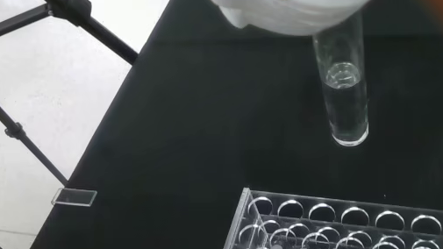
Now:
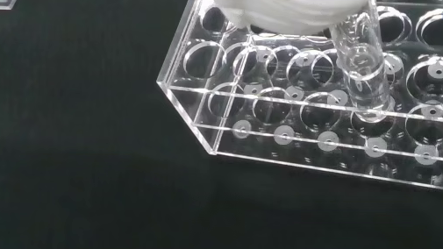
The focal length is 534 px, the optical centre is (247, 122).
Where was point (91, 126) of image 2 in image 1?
out of view
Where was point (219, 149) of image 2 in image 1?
out of view
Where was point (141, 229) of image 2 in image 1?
out of view
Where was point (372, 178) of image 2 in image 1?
out of view
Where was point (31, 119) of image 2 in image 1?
out of view
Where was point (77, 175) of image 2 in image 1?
out of view
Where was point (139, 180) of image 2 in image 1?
out of view
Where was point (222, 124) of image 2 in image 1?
out of view
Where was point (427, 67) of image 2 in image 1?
out of view
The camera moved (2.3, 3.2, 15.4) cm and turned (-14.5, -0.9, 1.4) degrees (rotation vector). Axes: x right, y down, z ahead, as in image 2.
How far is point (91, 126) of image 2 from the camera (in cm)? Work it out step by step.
Match in image 1: out of view, so can't triangulate
Depth by eye: about 32.4 cm
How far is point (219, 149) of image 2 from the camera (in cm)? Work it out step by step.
Match in image 1: out of view, so can't triangulate
Depth by eye: about 29.2 cm
